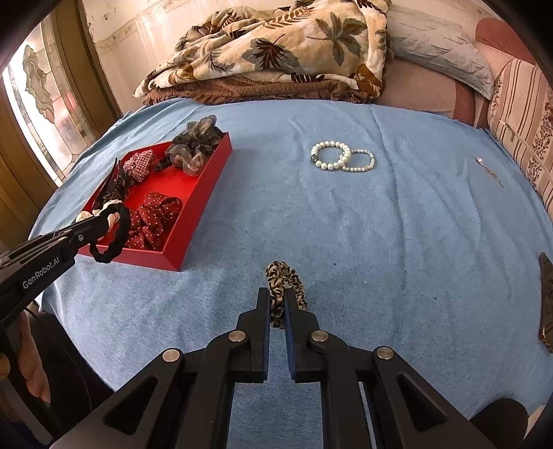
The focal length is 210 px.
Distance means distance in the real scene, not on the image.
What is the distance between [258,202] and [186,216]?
0.292 ft

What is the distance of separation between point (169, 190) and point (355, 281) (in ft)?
0.929

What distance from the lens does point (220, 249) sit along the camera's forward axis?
0.221 meters

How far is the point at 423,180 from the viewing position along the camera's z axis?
0.250 meters

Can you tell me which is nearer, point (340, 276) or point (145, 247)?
point (340, 276)

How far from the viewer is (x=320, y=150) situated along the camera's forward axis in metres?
0.314

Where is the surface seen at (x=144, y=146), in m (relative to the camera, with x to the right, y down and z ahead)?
(-0.326, -0.236, 0.432)

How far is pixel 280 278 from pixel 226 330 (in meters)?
0.081

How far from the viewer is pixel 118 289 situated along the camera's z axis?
0.658ft

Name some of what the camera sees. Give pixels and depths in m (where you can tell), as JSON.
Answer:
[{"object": "black braided hair tie", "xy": [119, 238]}, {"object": "dark barrette", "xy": [548, 301]}, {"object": "red tray", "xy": [207, 193], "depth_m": 0.269}, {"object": "small pin", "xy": [487, 169]}, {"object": "leopard-print hair tie", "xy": [287, 276]}]

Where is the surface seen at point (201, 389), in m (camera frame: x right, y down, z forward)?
(-0.020, 0.043, 0.047)

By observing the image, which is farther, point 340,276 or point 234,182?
point 234,182

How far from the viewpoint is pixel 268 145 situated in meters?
0.337

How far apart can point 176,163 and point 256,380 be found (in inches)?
12.71

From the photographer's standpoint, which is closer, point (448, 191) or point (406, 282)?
point (406, 282)

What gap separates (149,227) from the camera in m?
0.206

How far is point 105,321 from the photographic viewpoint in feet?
0.586

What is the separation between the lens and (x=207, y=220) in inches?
9.81
